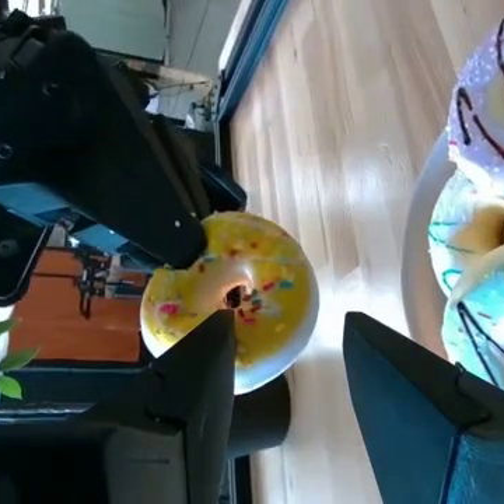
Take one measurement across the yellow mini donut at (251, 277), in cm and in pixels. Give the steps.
Real size ≈ 4.2 cm
Opposite edges: (170, 269), (309, 332)
Size in pixels = √((309 − 170)² + (332 − 269)²) = 153 px
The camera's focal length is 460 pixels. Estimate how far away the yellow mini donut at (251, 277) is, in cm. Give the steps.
Depth = focal length × real size ÷ size in pixels = 460 × 4.2 ÷ 153 = 12.6 cm
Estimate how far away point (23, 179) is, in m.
0.134
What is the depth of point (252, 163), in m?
0.652
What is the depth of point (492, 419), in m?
0.060
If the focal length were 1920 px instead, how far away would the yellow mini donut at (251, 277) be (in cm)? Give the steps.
Depth = focal length × real size ÷ size in pixels = 1920 × 4.2 ÷ 153 = 52.7 cm
